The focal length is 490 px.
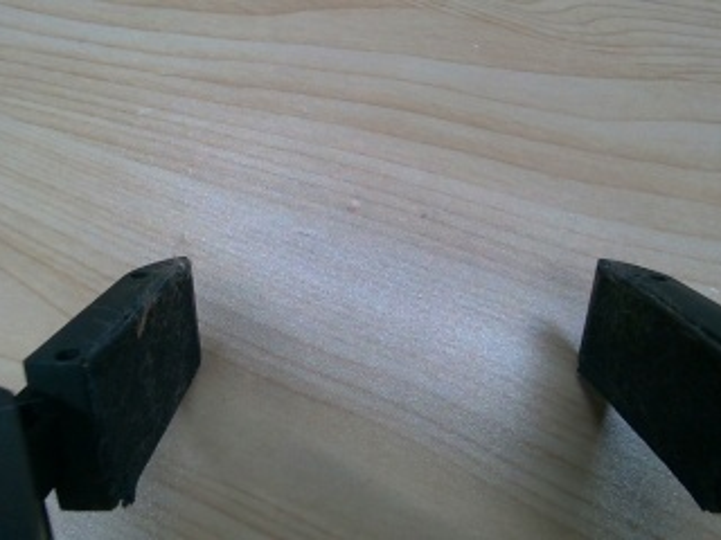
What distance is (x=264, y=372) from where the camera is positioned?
0.10 metres

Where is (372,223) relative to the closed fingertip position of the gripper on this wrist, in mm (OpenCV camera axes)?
(-4, -17, 4)

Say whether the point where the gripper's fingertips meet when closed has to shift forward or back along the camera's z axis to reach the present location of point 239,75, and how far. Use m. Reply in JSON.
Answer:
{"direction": "forward", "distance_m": 0.026}

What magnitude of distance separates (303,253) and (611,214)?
75 millimetres

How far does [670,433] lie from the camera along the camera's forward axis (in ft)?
0.23

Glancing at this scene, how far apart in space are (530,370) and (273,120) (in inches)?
3.52

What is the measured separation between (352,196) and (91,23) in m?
0.10

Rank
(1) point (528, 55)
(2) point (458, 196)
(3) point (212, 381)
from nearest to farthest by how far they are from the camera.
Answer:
(3) point (212, 381), (2) point (458, 196), (1) point (528, 55)

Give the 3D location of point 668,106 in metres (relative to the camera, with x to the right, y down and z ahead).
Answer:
(0.085, -0.045, 0.137)

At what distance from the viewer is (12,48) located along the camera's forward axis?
142 mm

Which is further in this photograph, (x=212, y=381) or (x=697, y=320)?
(x=212, y=381)

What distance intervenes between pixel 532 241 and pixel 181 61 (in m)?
0.11

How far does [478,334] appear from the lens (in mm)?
105

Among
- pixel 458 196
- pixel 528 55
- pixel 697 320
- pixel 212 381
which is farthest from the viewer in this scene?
pixel 528 55

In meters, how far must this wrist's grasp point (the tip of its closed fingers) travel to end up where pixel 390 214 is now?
0.02

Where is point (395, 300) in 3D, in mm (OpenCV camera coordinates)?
(8, 7, 108)

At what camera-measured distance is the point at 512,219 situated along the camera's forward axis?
118 millimetres

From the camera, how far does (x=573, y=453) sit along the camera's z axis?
0.308 feet

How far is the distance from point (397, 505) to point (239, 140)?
0.09 metres

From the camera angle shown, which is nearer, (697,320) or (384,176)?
(697,320)

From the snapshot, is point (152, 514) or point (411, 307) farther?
point (411, 307)

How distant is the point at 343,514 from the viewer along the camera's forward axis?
8.8 centimetres

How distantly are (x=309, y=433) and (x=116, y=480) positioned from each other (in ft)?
0.12

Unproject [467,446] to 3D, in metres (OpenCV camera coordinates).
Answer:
(0.020, 0.034, 0.094)

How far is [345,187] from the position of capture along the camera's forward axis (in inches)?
4.77

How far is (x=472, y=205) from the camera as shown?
12.0cm

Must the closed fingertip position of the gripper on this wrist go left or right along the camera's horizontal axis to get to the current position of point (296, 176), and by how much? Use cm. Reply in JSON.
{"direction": "left", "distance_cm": 2.3}
